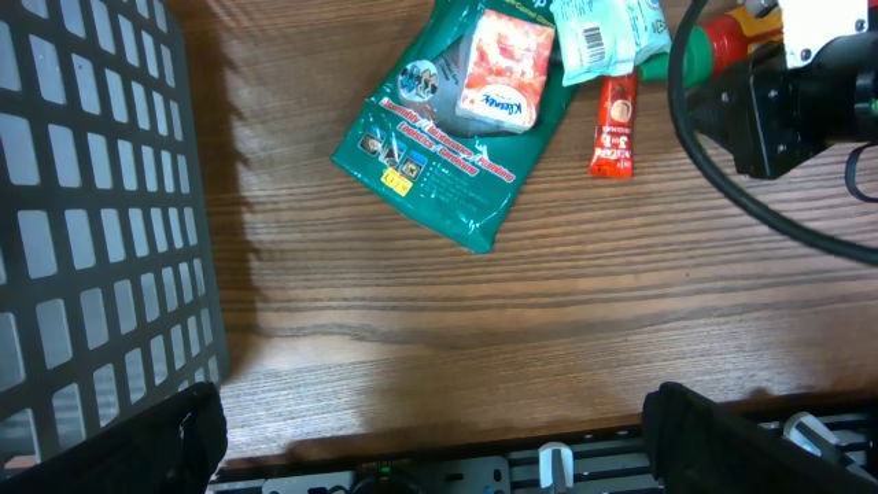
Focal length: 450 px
- If the green package should be pushed away from the pale green packet @ (613, 33), do the fingers go on its left or right side in the camera image?
- Right.
- Camera's view: is leftward or rightward the way to push the green lid so it ends up touching the green package?
- Leftward.
- Would the right arm have the shorter reach to the pale green packet @ (613, 33), if arms stood at the photo's left and right edges?
- Yes.
- For someone behind the camera facing the same way, is the green lid on their left-hand side?
- No.
